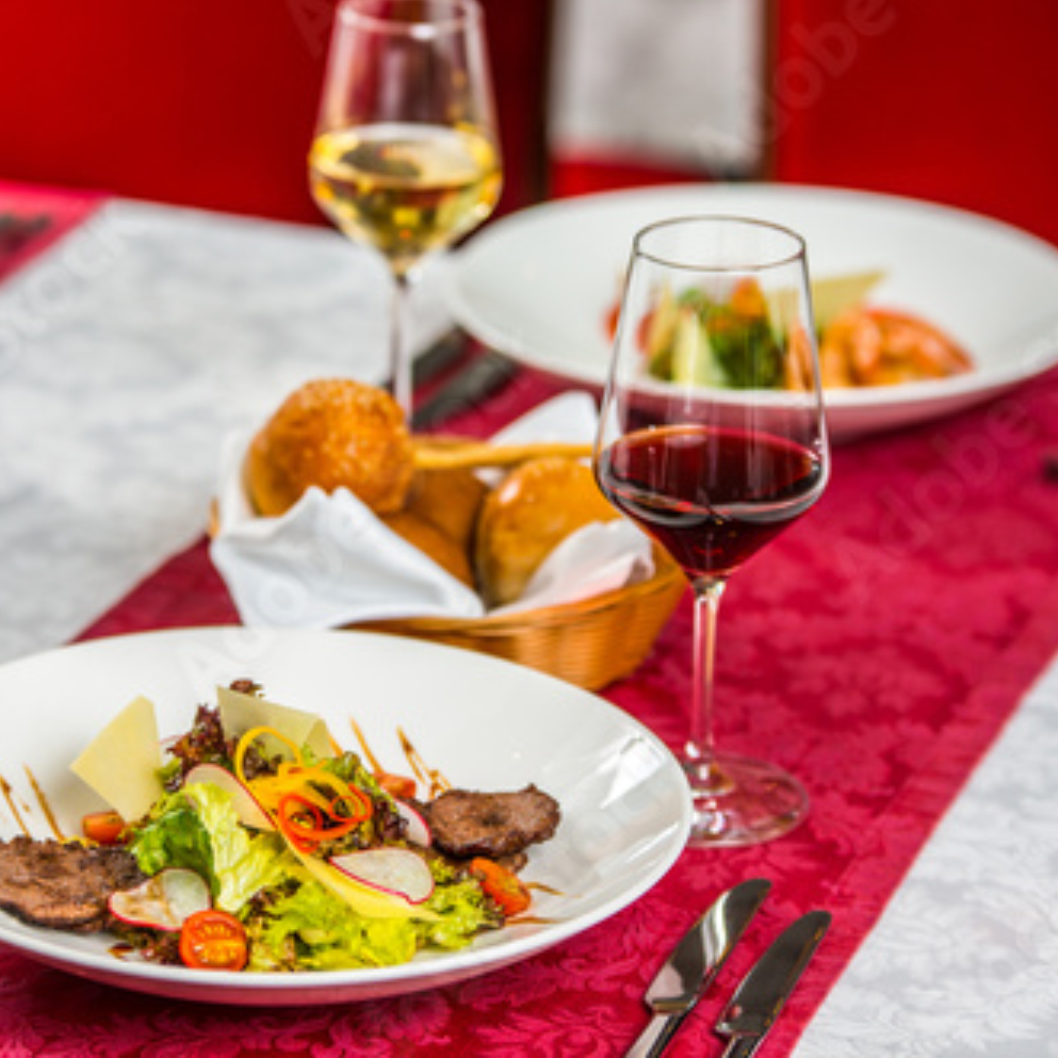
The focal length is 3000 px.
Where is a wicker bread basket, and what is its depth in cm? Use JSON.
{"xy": [560, 628], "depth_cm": 115.2}
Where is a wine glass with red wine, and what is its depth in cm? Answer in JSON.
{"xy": [717, 455], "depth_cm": 105.2}
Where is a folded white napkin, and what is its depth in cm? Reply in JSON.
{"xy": [388, 567], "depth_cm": 116.8}
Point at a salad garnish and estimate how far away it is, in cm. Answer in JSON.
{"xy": [257, 848], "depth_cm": 98.8}
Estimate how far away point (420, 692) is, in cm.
111.8
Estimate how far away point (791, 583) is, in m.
1.306
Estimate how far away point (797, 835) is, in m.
1.100
